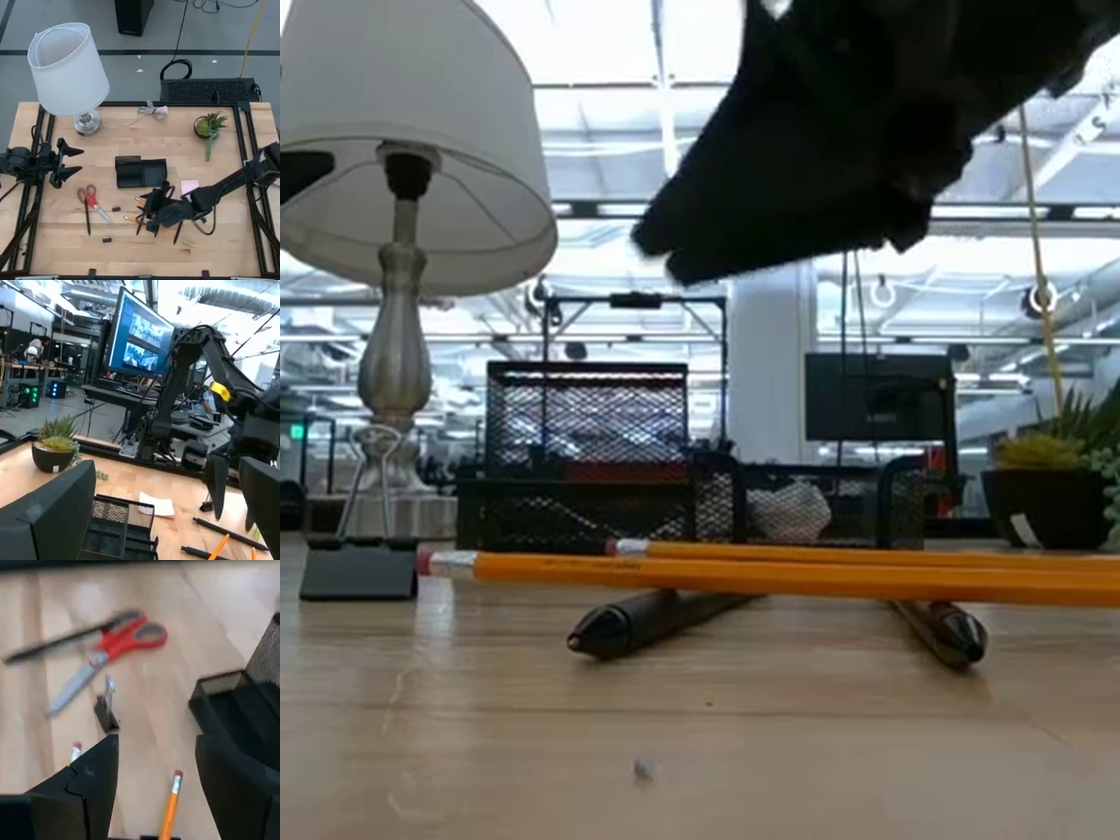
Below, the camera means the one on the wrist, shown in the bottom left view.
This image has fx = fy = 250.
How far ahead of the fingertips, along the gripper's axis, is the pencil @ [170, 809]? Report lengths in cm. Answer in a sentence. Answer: Projected onto the approach axis, the distance from the fingertips to the pencil @ [170, 809] comes to 5.8cm.
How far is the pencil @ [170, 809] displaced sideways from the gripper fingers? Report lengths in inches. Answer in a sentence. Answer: Centering the tool tip on the pencil @ [170, 809] calls for a sideways translation of 0.7in to the right.
